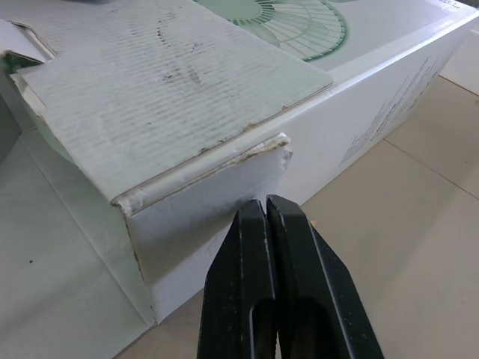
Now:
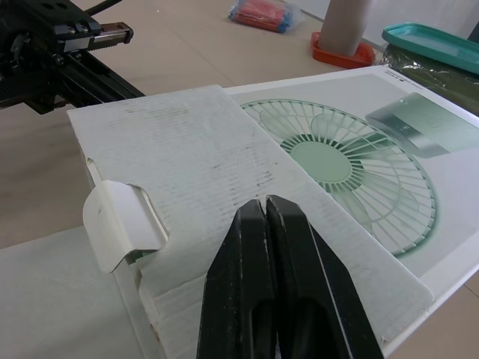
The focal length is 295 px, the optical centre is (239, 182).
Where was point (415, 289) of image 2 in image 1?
[318, 77]
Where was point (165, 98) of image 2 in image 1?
out of view
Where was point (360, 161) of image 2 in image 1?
[271, 5]
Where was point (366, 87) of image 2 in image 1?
out of view
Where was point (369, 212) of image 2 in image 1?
[277, 35]
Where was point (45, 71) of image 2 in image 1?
out of view
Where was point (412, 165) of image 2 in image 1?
[325, 7]
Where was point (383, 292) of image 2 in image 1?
[286, 79]
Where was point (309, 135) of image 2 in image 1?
out of view
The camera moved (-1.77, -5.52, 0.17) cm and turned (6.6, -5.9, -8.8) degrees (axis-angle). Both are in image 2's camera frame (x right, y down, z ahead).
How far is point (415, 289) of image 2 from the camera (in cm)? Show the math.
Match in image 1: (318, 77)
Lens distortion: small
With the camera's turn undone = (318, 77) rotated by (-6.6, 5.9, 8.8) degrees = (361, 126)
Parallax in y = 126 - 289 = -163 px
Pixels from centre = 126 - 182 = -56 px
Depth = (focal length * move down - pixels from centre * move ahead) / parallax = (295 * (-5.52) - (-56) * 0.17) / (-163) = (-1628.4 - (-9.52)) / (-163) = -1618.88 / (-163) = 9.9 cm
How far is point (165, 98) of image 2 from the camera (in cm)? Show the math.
Match in image 1: out of view, so can't triangulate
Estimated depth ~ 16.0 cm
